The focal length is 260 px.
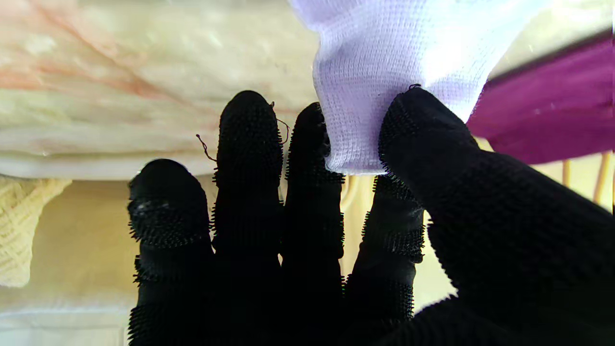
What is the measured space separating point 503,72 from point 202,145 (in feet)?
1.19

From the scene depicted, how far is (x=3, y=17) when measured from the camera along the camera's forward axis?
4.14 inches

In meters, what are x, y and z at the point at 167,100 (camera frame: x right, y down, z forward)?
(-0.107, -0.060, 0.207)

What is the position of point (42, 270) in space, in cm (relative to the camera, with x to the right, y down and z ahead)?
(-39.3, 14.1, 38.8)

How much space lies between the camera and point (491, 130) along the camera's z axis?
0.28 m

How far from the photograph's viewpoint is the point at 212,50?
0.14 meters

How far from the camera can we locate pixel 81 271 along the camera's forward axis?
15.03 inches

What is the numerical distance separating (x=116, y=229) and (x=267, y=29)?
422 millimetres

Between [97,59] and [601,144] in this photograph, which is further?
[601,144]

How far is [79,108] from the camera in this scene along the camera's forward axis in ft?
0.72

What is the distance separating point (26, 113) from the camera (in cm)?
22.8

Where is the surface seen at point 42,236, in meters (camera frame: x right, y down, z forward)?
(-0.407, 0.094, 0.403)

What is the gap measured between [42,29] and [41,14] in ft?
0.04

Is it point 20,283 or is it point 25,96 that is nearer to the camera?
point 25,96

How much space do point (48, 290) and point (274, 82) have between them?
0.47 meters

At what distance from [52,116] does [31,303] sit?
1.040 feet

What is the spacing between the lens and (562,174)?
431mm

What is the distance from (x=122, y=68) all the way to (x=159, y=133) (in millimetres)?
176

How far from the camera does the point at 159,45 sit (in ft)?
0.43

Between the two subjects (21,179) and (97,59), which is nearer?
(97,59)

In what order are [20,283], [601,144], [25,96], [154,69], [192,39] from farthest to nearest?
[20,283] > [601,144] > [25,96] > [154,69] > [192,39]

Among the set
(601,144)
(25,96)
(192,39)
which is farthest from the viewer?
(601,144)

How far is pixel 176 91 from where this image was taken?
188mm
